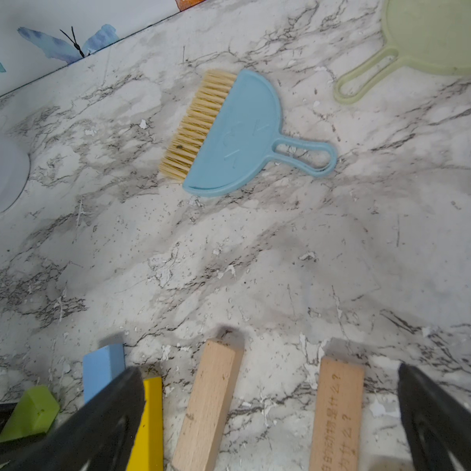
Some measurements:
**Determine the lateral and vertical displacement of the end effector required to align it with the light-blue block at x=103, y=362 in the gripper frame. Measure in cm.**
Left 12.7 cm, down 8.8 cm.

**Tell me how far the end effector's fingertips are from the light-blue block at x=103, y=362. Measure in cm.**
About 17.3 cm.

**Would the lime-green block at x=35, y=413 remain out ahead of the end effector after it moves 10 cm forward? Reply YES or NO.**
NO.

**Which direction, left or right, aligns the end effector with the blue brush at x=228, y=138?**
Left.

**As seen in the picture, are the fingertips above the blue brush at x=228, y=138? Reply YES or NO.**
NO.

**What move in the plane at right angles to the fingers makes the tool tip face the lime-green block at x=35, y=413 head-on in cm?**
Left 17.6 cm, down 11.7 cm.

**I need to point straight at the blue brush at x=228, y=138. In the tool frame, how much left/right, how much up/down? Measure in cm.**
Left 3.3 cm, up 5.3 cm.

